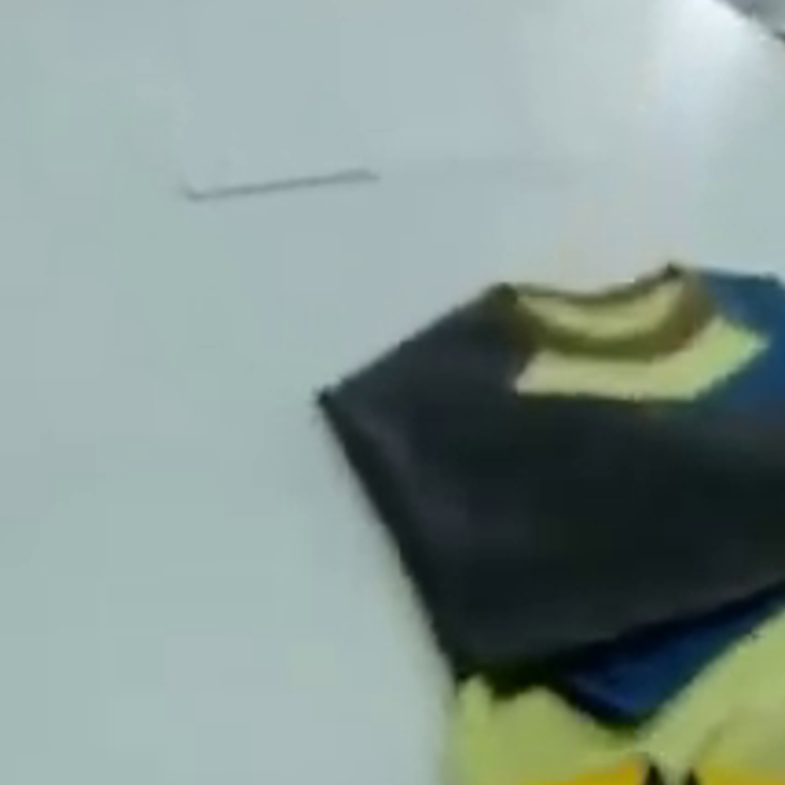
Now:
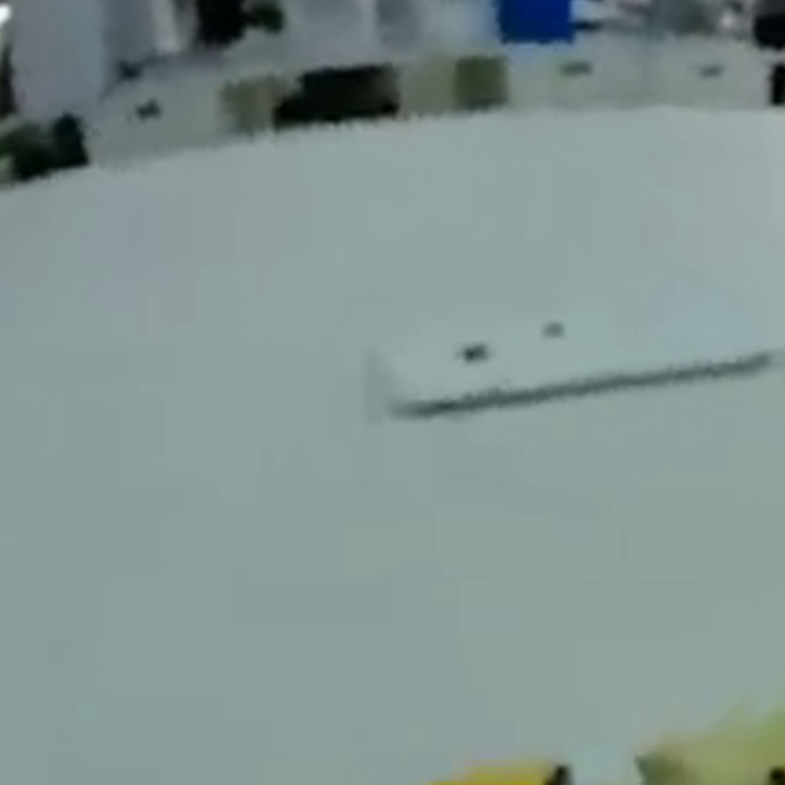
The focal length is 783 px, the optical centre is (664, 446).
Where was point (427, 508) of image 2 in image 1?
[197, 246]
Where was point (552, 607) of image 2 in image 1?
[243, 287]
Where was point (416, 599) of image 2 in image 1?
[190, 284]
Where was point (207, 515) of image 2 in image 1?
[96, 251]
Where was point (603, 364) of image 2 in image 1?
[291, 173]
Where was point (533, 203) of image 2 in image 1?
[283, 48]
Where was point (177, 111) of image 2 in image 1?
out of view
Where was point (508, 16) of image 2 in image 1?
out of view
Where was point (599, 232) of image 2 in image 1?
[317, 78]
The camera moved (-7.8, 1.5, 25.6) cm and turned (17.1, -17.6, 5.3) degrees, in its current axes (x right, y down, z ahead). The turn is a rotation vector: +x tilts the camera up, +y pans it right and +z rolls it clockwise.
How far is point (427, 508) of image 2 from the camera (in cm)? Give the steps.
In image 1: (197, 246)
Lens distortion: too large to triangulate
Depth ≈ 20.2 cm
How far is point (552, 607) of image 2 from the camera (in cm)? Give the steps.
In image 1: (243, 287)
Lens distortion: too large to triangulate
Depth ≈ 17.3 cm
